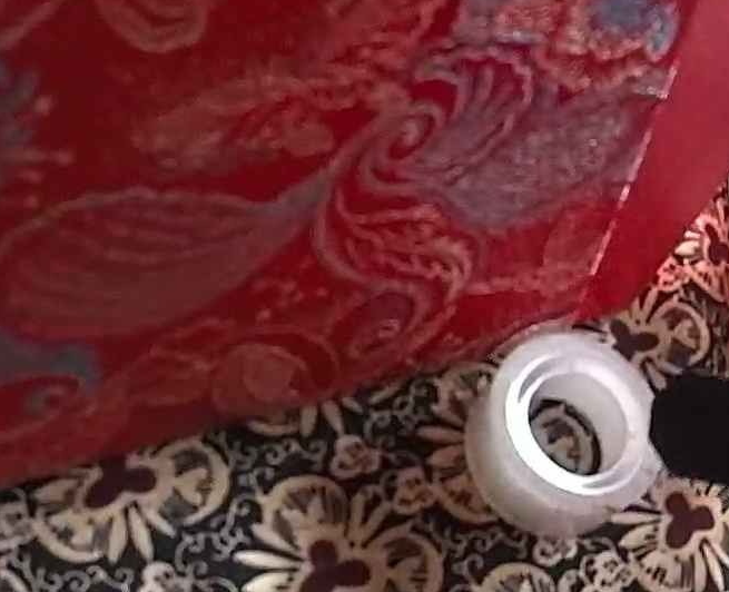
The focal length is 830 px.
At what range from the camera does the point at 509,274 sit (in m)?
0.162

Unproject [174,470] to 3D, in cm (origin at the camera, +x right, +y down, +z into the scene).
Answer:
(-4.0, 3.6, 16.8)

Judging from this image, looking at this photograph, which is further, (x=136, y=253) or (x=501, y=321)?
(x=501, y=321)

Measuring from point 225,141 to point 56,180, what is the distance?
0.071 ft

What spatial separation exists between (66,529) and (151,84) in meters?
0.107

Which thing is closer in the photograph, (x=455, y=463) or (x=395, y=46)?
(x=395, y=46)

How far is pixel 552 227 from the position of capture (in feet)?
0.505

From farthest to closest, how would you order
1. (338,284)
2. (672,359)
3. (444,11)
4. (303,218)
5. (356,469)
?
(672,359) > (356,469) > (338,284) > (303,218) > (444,11)

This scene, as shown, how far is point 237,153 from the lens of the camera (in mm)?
105

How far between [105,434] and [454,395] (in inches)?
3.09

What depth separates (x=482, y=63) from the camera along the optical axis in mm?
109

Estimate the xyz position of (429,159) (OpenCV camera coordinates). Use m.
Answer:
(0.010, -0.020, 0.123)

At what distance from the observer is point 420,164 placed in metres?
0.123

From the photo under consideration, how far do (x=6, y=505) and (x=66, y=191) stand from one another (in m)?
0.092

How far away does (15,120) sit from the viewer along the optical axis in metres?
0.085

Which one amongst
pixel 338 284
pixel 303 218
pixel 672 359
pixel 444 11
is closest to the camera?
pixel 444 11

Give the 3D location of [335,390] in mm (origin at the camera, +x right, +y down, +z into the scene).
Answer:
(-6, 20, 177)

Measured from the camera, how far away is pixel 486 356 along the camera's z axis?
0.192 m

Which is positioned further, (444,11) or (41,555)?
(41,555)

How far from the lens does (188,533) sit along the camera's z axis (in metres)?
0.161

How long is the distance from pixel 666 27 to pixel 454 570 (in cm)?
11.3

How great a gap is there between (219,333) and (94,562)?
58 millimetres

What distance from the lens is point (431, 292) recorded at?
0.515 feet
